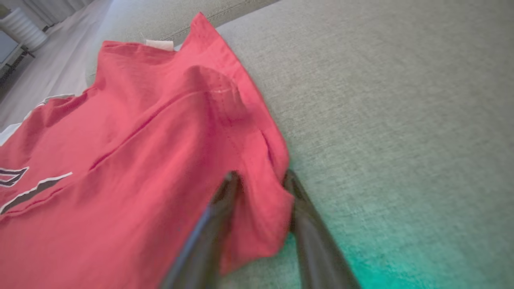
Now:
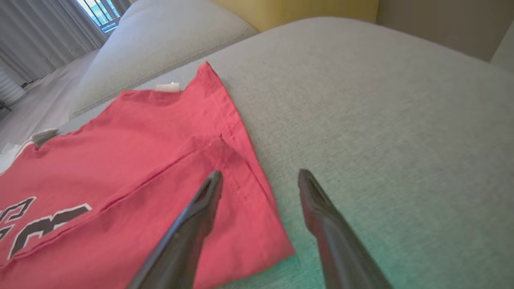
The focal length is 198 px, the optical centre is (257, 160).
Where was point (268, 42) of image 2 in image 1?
out of view
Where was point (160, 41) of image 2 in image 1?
out of view
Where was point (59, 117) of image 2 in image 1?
[80, 68]
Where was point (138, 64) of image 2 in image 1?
[169, 10]
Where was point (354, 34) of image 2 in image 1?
out of view
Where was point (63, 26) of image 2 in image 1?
out of view
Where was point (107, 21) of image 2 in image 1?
out of view
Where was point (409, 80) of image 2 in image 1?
out of view
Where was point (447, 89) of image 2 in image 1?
out of view
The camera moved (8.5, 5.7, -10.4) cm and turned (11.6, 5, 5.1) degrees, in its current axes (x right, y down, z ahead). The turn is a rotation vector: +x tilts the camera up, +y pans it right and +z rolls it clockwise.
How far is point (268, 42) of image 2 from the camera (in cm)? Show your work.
In image 1: out of view, so can't triangulate
Estimated depth: about 30.8 cm
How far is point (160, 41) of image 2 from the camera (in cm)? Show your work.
In image 1: out of view, so can't triangulate
Estimated depth: about 52.5 cm
